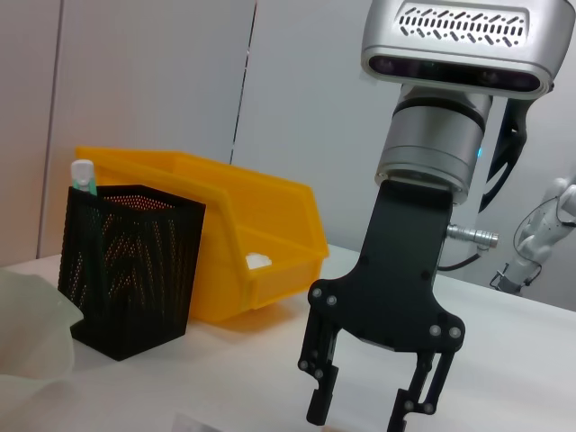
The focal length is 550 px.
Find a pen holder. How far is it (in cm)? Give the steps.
Position in the image: (130, 247)
Endpoints: (61, 265), (193, 279)
Size in the image = sqrt((193 - 61)^2 + (279 - 265)^2) = 133 px
True size: about 9.5 cm
Depth = focal length * true size / size in the image = 550 * 9.5 / 133 = 39.3 cm
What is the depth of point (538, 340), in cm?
58.2
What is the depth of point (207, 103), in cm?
78.3
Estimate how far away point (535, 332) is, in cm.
60.3
